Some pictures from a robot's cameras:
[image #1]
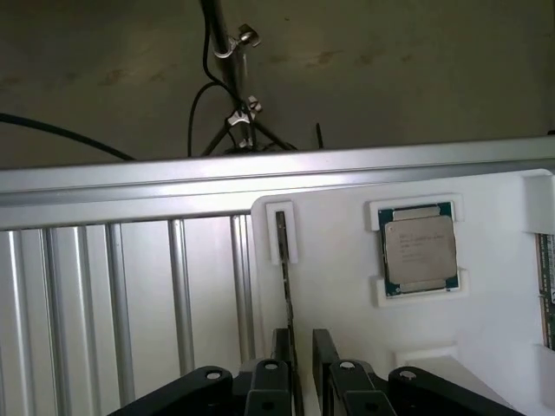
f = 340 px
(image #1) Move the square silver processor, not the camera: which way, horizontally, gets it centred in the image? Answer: Left.
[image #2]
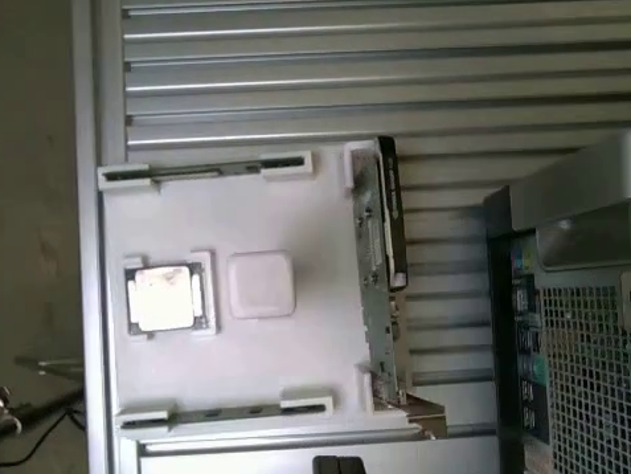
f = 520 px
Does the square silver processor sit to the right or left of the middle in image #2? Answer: Left.
